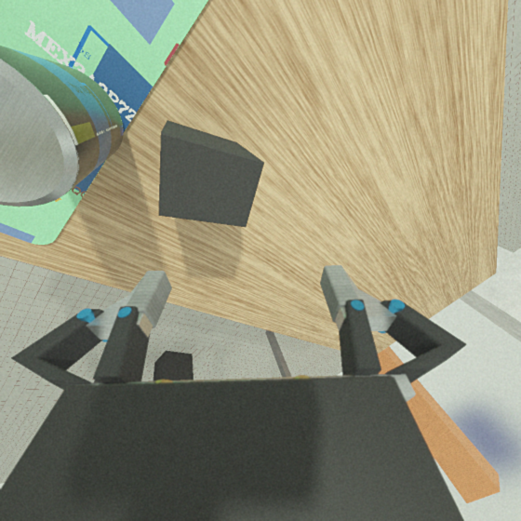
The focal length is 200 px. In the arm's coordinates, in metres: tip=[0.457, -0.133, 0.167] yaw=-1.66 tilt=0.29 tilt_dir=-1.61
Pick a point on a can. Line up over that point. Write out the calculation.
Can: at (50, 128)
Where the gripper would land: (219, 208)
Offset right in the picture ≈ -0.070 m
Offset up in the picture ≈ 0.060 m
Picture right, in the arm's axes = (cos(yaw), sin(yaw)) = (cos(-1.66), sin(-1.66)) = (-0.089, -0.996)
Picture up, in the arm's axes = (-sin(yaw), cos(yaw)) = (0.996, -0.089)
Move = offset right × picture right + offset up × picture up = -0.070 × (-0.089, -0.996) + 0.060 × (0.996, -0.089) = (0.066, 0.064) m
Goal = tip + move = (0.457, -0.133) + (0.066, 0.064) = (0.523, -0.069) m
Distance to move = √(0.066² + 0.064²) = 0.092 m
Lined up before the move (within 0.02 m)? 0.092 ≥ 0.02, so no
